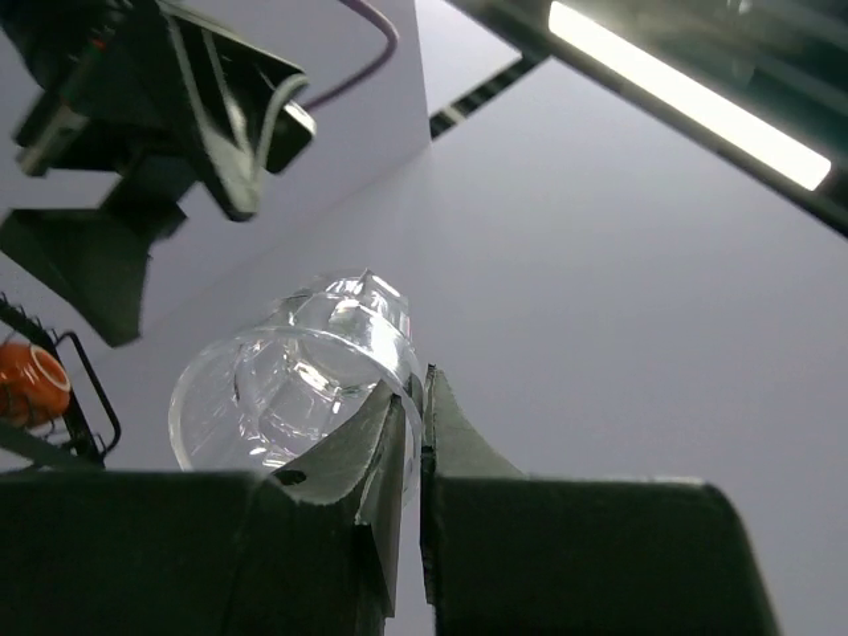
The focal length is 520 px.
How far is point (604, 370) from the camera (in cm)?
70.3
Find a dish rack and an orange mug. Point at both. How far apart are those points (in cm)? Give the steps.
Dish rack: pixel (54, 449), depth ≈ 41.6 cm
Orange mug: pixel (33, 378), depth ≈ 45.6 cm
Gap across the image ≈ 7.2 cm
Depth gap = 45.6 - 41.6 = 4.0 cm
Distance = sqrt(gap across the image^2 + depth gap^2) = sqrt(7.2^2 + 4.0^2) = 8.2 cm
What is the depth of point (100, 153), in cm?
26.2
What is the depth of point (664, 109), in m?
1.965
